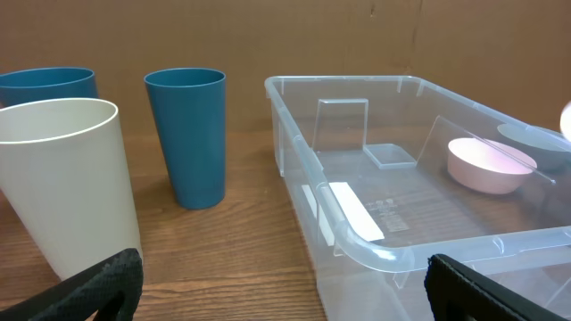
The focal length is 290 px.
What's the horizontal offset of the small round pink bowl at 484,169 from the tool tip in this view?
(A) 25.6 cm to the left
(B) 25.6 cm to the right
(B)
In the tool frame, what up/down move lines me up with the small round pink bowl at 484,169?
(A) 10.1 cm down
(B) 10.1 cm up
(A)
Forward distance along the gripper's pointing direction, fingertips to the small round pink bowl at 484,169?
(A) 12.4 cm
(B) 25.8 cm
(B)
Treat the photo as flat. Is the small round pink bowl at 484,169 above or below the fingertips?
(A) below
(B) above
(B)
